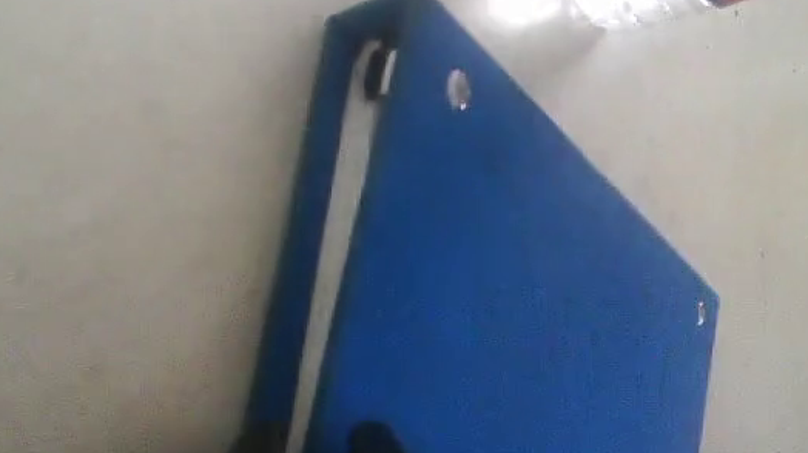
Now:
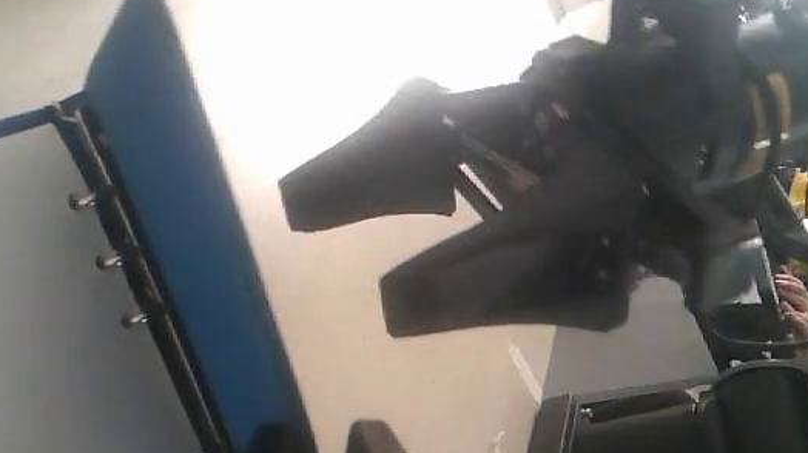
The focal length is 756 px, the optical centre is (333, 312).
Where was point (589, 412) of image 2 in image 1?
out of view
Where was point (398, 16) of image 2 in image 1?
out of view
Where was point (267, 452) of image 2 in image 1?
on the gripper
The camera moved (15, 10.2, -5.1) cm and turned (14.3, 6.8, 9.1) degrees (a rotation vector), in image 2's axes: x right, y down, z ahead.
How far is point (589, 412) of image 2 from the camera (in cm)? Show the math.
Same point in image 1: out of view, so can't triangulate
Estimated depth: about 58.0 cm
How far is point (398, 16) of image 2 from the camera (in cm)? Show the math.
Same point in image 1: out of view, so can't triangulate
Estimated depth: about 61.8 cm
